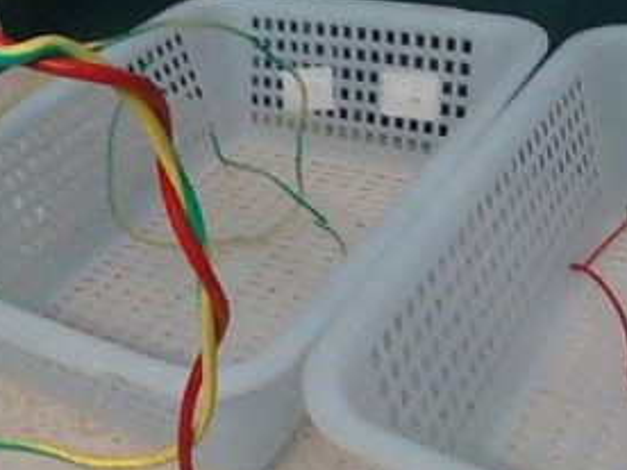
Q: Pixel (375, 126) — depth?
A: 61.1 cm
Q: If I'm looking through this camera, how far away is pixel (523, 237)?
A: 45.1 cm
Q: Tell me if pixel (494, 235) is nearer to the camera than 50 cm. Write 1 for yes and 0 for no.
A: 1
Q: How much distance separates the camera from pixel (171, 48)?
A: 61.3 cm
Q: Check which of pixel (237, 343) and pixel (430, 194) is farther from the camera.
A: pixel (237, 343)
Q: How far from the camera would you say pixel (3, 141) is?
A: 49.9 cm
